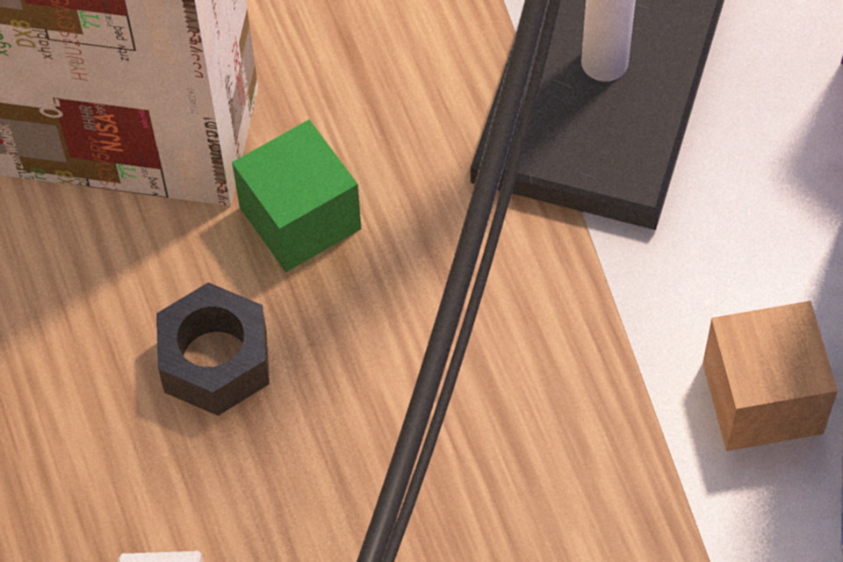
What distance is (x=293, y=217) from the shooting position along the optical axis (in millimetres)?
853

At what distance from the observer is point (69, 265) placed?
884 millimetres

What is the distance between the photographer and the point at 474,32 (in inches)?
36.62

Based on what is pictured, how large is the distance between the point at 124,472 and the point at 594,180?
0.670ft

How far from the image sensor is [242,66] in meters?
0.879

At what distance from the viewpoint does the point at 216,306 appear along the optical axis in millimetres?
852

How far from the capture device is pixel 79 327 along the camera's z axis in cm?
87.1

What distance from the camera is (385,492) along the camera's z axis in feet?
2.115

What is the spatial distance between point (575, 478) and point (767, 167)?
149 millimetres

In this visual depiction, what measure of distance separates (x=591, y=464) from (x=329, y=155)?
148mm

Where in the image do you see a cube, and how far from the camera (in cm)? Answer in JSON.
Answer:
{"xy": [768, 375], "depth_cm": 81.7}

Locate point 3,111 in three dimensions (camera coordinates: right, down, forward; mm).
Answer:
(-152, -62, 859)

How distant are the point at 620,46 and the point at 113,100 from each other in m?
0.190

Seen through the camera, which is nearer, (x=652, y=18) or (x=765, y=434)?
(x=765, y=434)

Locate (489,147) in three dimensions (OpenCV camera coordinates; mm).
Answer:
(19, -38, 671)

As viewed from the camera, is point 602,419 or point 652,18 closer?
point 602,419

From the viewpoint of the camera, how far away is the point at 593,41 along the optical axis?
0.880m
